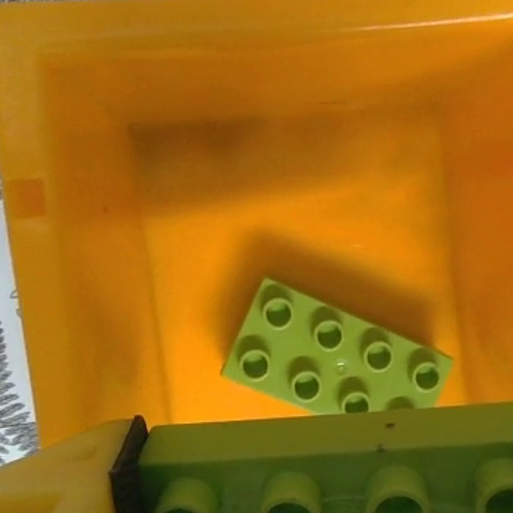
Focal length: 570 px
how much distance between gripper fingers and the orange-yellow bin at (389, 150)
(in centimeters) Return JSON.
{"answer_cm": 11.7}
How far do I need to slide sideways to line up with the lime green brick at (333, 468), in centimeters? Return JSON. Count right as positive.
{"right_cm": -0.2}
